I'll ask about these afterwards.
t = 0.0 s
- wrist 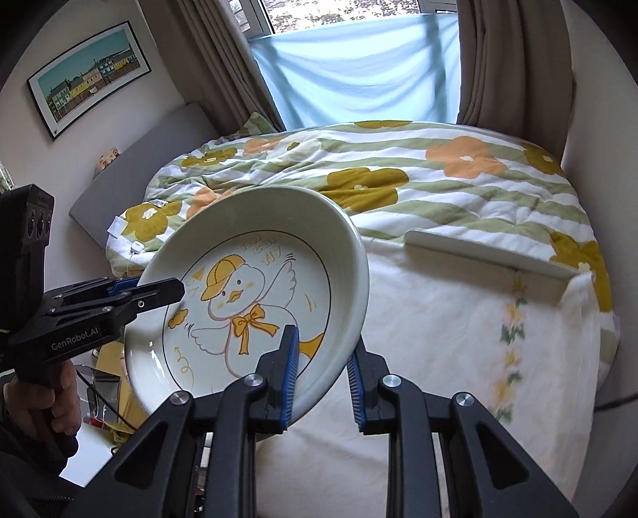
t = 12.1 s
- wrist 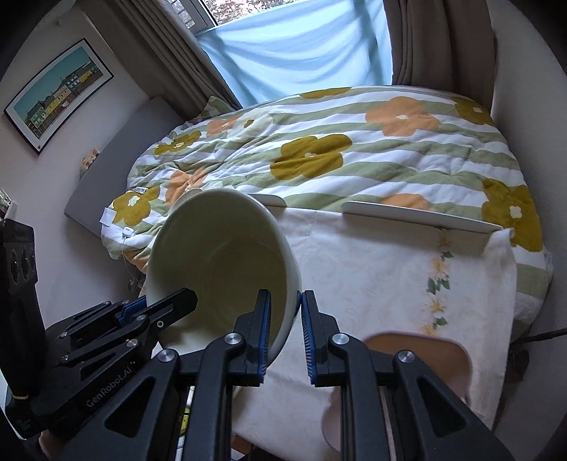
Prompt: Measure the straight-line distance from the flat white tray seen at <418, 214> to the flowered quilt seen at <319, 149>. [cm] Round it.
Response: Approx. 48 cm

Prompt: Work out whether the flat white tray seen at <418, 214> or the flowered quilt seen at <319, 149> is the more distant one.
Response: The flowered quilt

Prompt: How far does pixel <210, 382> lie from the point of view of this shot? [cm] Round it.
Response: Approx. 5 cm

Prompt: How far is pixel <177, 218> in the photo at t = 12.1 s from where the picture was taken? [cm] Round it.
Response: Approx. 14 cm

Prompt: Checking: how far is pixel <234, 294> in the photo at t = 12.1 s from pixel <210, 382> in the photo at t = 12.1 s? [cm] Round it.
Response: Approx. 10 cm

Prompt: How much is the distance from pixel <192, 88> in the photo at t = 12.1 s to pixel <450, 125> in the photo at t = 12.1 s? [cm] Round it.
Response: Approx. 141 cm

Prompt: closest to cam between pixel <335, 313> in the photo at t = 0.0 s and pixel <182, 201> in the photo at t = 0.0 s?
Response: Pixel <335, 313> in the photo at t = 0.0 s

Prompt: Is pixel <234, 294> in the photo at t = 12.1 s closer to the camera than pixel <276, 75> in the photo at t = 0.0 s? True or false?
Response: True

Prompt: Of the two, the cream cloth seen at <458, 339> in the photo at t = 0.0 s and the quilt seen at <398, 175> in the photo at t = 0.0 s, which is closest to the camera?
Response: The cream cloth

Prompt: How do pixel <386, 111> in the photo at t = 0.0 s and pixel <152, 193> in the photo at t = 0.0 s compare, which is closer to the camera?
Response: Pixel <152, 193> in the photo at t = 0.0 s

